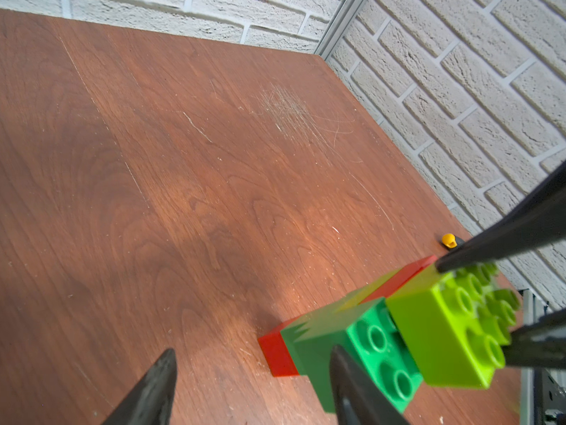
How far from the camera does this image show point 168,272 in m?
0.192

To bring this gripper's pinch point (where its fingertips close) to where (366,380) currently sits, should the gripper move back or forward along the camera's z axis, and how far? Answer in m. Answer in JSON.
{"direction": "back", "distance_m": 0.017}

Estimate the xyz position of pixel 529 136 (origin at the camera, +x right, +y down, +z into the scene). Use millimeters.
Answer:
(466, -136, 518)

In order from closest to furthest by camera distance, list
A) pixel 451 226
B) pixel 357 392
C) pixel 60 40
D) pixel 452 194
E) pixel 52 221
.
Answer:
pixel 357 392 → pixel 52 221 → pixel 60 40 → pixel 451 226 → pixel 452 194

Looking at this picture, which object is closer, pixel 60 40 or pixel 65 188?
pixel 65 188

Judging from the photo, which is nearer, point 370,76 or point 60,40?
point 60,40

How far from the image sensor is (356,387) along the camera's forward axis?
0.073 meters

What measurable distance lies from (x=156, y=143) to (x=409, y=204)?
17.83 inches

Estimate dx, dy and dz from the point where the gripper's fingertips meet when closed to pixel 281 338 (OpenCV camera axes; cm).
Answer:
(0.9, 3.6, 8.6)

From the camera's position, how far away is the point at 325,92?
21.98 inches

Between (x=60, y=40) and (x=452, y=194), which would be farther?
(x=452, y=194)

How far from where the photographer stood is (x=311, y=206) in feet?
1.090

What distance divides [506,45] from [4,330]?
0.783 metres

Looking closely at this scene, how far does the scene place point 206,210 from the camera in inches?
9.48

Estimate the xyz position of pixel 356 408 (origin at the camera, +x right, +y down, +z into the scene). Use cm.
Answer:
(2.1, 5.5, 7.2)

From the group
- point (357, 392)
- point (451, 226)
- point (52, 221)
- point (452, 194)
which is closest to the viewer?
point (357, 392)

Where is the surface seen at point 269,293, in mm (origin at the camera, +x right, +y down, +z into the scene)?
(-15, 75, 233)

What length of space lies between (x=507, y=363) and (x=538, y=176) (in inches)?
22.87

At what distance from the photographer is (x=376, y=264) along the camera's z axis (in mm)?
343

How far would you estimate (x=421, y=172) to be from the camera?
64.5 centimetres

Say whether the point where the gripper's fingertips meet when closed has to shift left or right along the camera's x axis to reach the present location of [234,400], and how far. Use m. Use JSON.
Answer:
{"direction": "left", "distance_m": 0.026}

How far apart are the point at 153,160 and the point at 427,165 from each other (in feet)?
2.069

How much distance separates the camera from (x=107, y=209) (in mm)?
189

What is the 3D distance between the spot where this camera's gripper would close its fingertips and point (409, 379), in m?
0.059

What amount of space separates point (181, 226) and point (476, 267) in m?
0.211

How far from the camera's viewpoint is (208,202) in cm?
24.7

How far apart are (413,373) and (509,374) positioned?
1.381 feet
